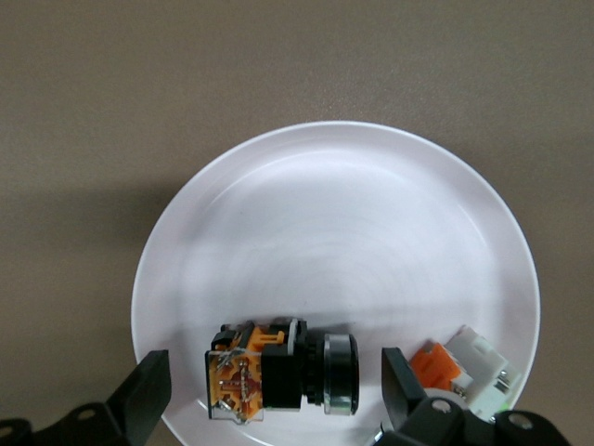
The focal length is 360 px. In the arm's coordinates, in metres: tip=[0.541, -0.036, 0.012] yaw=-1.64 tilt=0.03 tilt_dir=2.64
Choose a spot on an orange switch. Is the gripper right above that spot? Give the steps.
Orange switch: at (283, 372)
Where the gripper would land: (275, 355)
Error right in the picture ≈ 0.004 m
Error up in the picture ≈ -0.003 m
Picture right, in the arm's axes = (cos(yaw), sin(yaw)) = (cos(-1.64), sin(-1.64)) = (-0.069, -0.998)
Picture up, in the arm's axes = (-sin(yaw), cos(yaw)) = (0.998, -0.069)
Move = error right × picture right + error up × picture up = 0.004 × (-0.069, -0.998) + (-0.003) × (0.998, -0.069) = (-0.003, -0.004) m
Target = tip + move = (0.541, -0.036) + (-0.003, -0.004) = (0.538, -0.040) m
Length of the move = √((-0.003)² + (-0.004)²) = 0.005 m
Lined up (within 0.02 m)? 0.005 < 0.02, so yes
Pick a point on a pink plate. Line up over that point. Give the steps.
Pink plate: at (334, 232)
Where the gripper would land: (275, 355)
Error right in the picture ≈ 0.028 m
Error up in the picture ≈ 0.053 m
Picture right, in the arm's axes = (cos(yaw), sin(yaw)) = (cos(-1.64), sin(-1.64)) = (-0.069, -0.998)
Picture up, in the arm's axes = (-sin(yaw), cos(yaw)) = (0.998, -0.069)
Move = error right × picture right + error up × picture up = 0.028 × (-0.069, -0.998) + 0.053 × (0.998, -0.069) = (0.051, -0.032) m
Target = tip + move = (0.541, -0.036) + (0.051, -0.032) = (0.592, -0.068) m
Length of the move = √(0.051² + (-0.032)²) = 0.060 m
Already lined up (within 0.02 m)? 0.060 ≥ 0.02, so no
